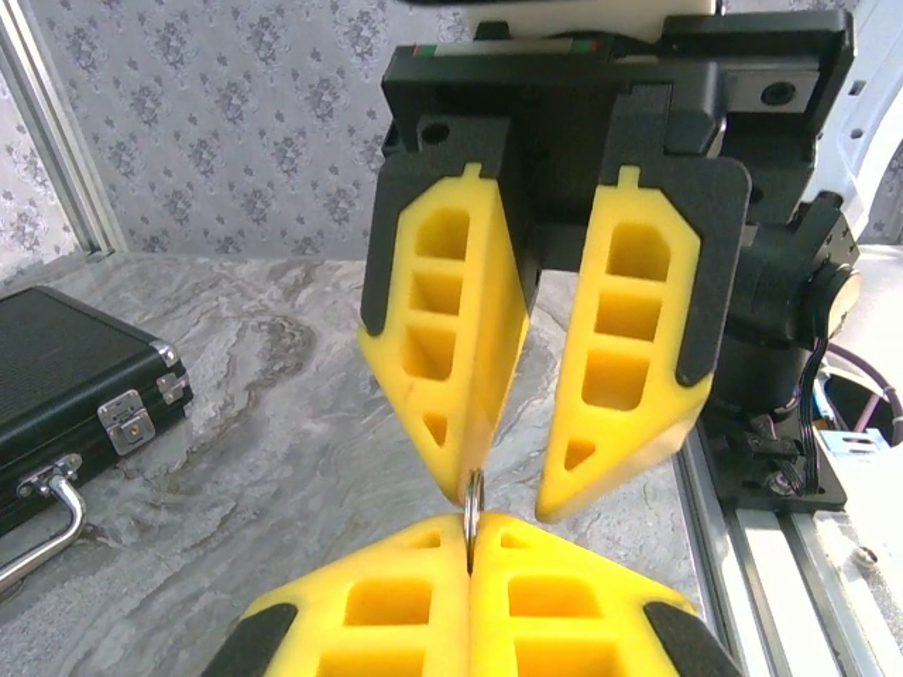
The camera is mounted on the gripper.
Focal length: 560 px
Input: In the left-right direction, how far is the black case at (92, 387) from the fingers (cm)?
Output: 23.5 centimetres left.
Input: How far forward, along the gripper's axis, is the black case from the tips of the jaws (cm)?
Output: ~22.7 centimetres.
